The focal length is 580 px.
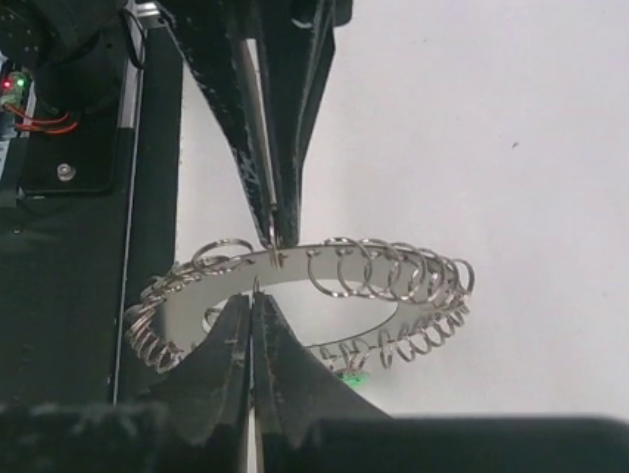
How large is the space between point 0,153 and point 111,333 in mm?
180

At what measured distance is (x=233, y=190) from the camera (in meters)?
0.434

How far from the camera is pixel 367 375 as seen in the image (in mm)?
372

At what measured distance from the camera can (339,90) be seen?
1.617 feet

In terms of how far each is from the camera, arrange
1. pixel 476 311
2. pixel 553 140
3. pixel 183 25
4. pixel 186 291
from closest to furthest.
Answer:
pixel 183 25, pixel 186 291, pixel 476 311, pixel 553 140

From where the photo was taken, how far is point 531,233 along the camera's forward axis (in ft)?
1.448

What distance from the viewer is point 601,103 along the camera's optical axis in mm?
510

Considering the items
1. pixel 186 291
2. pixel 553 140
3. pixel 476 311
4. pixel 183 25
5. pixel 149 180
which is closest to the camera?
pixel 183 25

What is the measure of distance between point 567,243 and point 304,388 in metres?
0.399

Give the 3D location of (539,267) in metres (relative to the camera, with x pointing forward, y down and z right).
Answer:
(0.429, 0.022, 0.161)

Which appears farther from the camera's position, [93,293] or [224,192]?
[224,192]

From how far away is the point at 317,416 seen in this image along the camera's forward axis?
7.3 centimetres

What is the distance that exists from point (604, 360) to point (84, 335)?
34.7cm

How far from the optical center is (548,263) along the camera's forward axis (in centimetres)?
43.1

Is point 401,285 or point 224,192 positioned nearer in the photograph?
point 401,285

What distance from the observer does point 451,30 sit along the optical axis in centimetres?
53.9

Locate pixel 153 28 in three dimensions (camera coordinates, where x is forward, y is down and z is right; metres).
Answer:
(0.513, -0.190, -0.147)

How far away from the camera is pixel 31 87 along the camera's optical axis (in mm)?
466

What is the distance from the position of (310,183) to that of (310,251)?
0.252 m

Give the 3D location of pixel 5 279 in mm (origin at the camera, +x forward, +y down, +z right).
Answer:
(378, 30, -215)

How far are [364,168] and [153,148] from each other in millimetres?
168

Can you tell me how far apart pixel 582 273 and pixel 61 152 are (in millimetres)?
397

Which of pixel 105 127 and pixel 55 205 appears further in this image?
pixel 105 127
